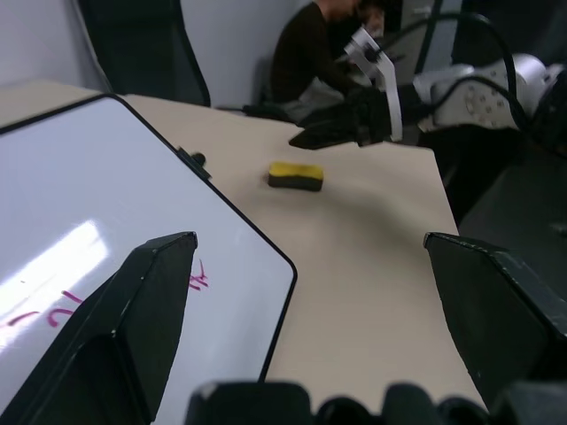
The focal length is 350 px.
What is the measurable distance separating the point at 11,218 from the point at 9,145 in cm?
4.4

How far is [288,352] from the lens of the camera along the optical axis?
0.234 meters

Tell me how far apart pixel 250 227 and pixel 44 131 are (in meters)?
0.156

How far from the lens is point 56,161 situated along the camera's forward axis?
0.193m

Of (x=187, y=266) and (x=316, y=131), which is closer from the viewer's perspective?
(x=187, y=266)

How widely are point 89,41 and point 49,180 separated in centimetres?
90.2

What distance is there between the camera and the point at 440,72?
0.347 m

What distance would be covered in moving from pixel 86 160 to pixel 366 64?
27.2 centimetres

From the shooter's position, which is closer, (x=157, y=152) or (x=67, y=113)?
(x=67, y=113)

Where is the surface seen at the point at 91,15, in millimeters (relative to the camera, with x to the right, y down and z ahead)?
(-476, -495, 847)

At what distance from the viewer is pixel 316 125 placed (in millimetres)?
372

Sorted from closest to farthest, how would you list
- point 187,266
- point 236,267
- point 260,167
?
1. point 187,266
2. point 236,267
3. point 260,167

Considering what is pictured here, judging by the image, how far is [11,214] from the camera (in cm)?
16.1

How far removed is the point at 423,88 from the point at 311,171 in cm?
15.9

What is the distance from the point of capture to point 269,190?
42.0 cm

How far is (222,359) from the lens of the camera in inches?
7.96

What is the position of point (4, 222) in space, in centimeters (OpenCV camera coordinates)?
(-12.8, 0.4, 15.7)

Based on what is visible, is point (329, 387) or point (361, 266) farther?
point (361, 266)

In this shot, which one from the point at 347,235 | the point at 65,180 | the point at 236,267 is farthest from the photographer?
the point at 347,235

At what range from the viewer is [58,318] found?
0.153 metres

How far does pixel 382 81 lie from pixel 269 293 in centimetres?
22.6

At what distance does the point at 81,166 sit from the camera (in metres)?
0.203

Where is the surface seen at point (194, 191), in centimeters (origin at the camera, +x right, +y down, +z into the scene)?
(-6.8, -1.7, 26.5)
